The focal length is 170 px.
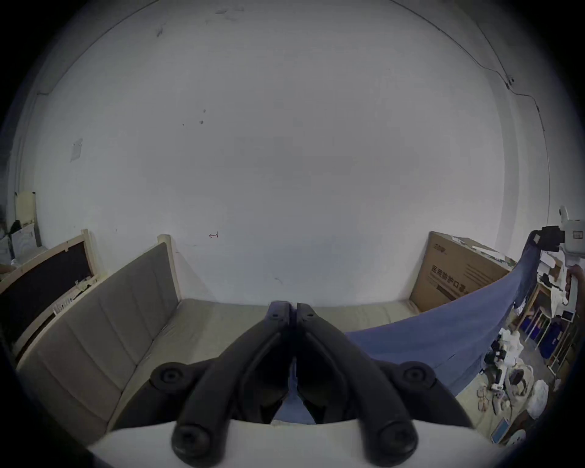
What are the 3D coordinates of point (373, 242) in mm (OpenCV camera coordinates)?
(425, 40, 851)

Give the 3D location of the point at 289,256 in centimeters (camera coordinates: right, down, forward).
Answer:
(-1.5, 10.6, 83.8)

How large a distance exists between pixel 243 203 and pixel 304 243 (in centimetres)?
33.8

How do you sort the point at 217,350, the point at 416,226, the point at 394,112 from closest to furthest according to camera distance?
the point at 217,350, the point at 394,112, the point at 416,226

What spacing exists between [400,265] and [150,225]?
57.22 inches

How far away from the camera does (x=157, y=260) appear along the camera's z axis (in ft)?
2.12

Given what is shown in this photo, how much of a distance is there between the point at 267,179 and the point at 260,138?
0.619ft

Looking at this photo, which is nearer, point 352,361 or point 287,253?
point 352,361

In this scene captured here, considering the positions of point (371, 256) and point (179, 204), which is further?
point (371, 256)

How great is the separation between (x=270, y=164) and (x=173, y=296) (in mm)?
840

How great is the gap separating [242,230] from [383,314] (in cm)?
90.9

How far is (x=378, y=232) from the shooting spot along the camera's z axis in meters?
0.84

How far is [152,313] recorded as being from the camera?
1.811 feet

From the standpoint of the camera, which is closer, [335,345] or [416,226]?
[335,345]

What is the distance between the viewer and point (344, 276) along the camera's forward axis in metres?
0.89

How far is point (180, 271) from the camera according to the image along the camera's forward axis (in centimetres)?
82.0

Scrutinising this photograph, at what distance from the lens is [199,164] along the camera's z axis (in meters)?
0.68

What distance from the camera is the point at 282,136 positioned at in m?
0.68

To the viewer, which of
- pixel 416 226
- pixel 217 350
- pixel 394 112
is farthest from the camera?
pixel 416 226

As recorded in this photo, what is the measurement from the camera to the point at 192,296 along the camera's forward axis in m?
0.87

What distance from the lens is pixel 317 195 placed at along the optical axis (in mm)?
764

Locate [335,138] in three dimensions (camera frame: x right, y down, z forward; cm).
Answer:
(19.2, -43.8, 69.3)

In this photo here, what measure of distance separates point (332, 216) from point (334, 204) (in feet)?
0.19
